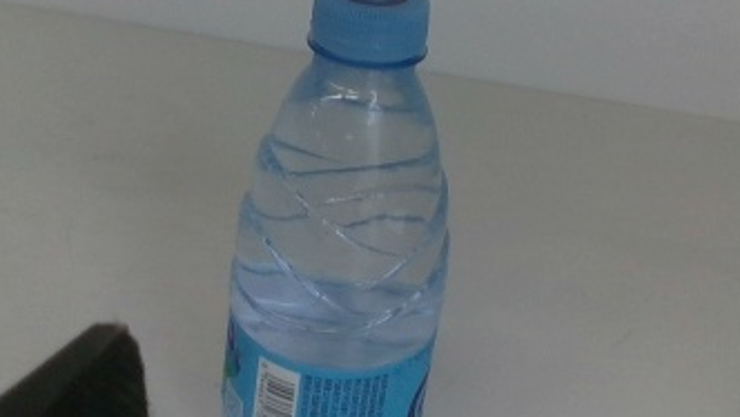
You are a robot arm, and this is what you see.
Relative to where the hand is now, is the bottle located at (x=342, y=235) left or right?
left
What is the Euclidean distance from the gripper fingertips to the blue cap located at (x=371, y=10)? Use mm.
~159 mm
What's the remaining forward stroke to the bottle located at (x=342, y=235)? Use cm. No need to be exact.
~15 cm
